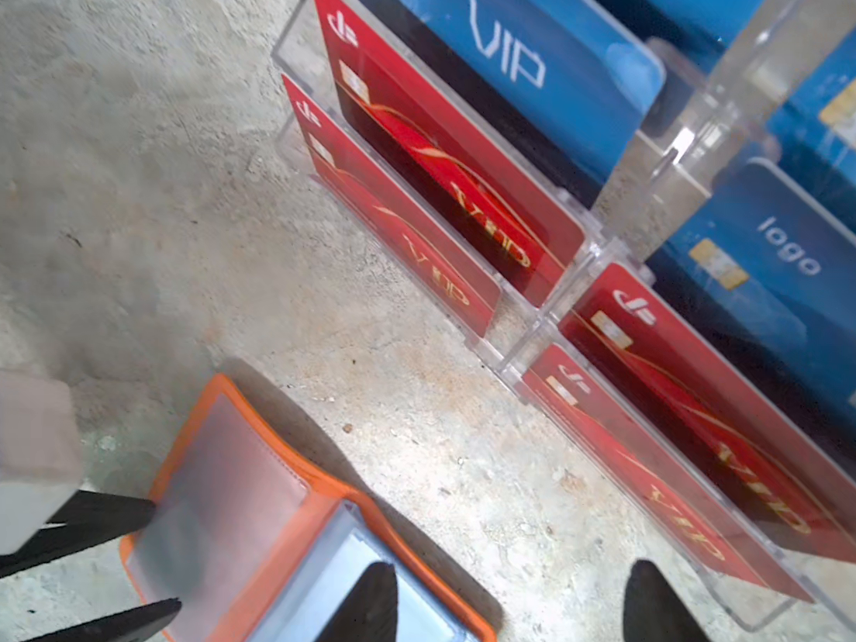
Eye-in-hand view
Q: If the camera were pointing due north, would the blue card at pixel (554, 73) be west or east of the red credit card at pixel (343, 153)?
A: east
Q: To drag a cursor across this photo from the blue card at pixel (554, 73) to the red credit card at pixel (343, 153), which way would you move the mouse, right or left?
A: left
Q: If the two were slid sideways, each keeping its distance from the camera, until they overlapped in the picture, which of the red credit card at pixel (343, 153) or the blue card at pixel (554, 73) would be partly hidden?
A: the red credit card
